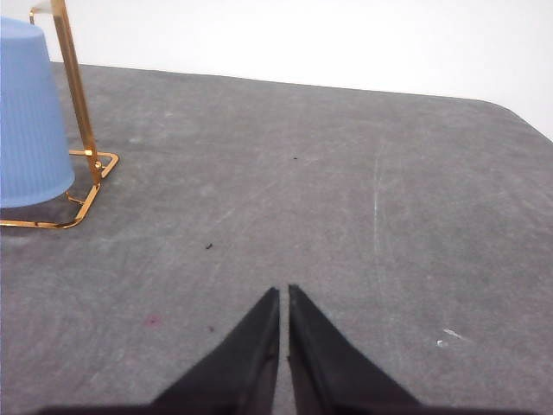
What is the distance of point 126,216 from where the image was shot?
0.335 m

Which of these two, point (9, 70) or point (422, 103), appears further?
point (422, 103)

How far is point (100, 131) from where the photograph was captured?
0.465 meters

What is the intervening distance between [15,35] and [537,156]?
0.570 m

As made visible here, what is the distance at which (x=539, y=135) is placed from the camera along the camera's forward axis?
0.587 metres

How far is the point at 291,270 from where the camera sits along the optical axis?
29.7 cm

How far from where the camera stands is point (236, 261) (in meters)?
0.300

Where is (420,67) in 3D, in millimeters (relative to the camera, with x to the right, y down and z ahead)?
(233, -239, 672)

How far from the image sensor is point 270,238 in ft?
1.074

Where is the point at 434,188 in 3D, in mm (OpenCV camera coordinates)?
(162, -20, 423)

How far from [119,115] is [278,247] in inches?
12.60

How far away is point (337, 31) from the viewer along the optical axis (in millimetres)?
645

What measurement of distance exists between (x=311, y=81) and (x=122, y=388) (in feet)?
1.942

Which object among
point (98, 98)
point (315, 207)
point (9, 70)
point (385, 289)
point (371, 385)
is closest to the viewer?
point (371, 385)

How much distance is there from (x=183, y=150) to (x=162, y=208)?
0.117 m

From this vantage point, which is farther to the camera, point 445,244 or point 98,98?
point 98,98

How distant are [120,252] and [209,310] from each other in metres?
0.090

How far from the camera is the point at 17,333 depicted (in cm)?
23.2

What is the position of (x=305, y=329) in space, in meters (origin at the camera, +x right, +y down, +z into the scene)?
(0.005, 0.029, 0.093)

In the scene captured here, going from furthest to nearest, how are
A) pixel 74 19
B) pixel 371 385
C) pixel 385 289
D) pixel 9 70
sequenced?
pixel 74 19, pixel 385 289, pixel 9 70, pixel 371 385

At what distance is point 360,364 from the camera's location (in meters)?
0.078

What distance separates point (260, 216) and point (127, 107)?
0.984ft
